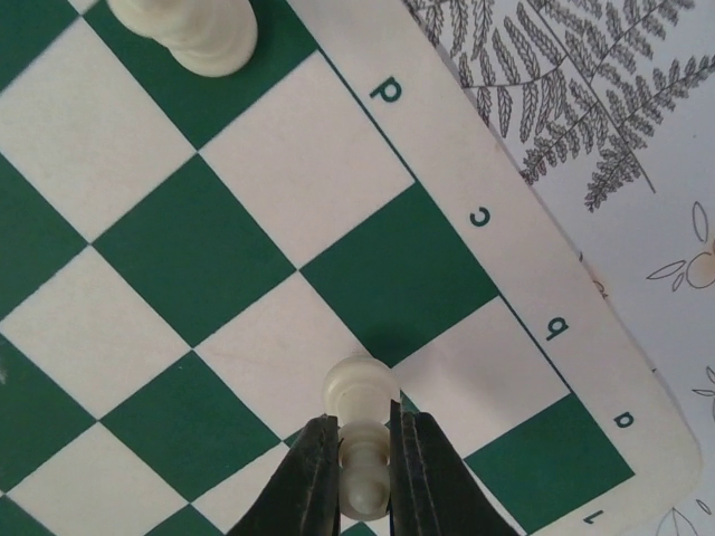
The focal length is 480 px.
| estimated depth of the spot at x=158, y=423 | 13.5 cm |
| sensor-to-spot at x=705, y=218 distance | 12.0 cm |
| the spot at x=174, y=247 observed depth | 12.0 cm |
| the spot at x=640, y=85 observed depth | 11.1 cm |
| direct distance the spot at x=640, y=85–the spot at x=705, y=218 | 3.9 cm |
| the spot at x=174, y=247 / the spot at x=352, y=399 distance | 5.8 cm |
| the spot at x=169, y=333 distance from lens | 12.7 cm |
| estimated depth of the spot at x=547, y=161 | 11.6 cm |
